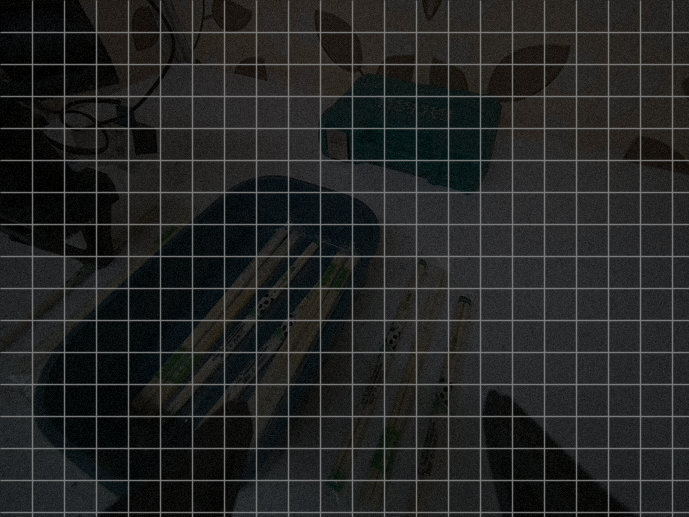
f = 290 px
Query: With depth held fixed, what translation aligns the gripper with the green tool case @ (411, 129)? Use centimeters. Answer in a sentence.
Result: Translate 6.9 centimetres right and 5.2 centimetres up.
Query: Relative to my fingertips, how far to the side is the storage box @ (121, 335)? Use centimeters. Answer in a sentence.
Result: My estimate is 19.3 centimetres left.
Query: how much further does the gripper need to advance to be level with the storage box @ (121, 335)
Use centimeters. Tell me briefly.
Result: Something like 11.5 centimetres.
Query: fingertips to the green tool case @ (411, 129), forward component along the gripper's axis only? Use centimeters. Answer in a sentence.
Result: It's 37.7 centimetres.
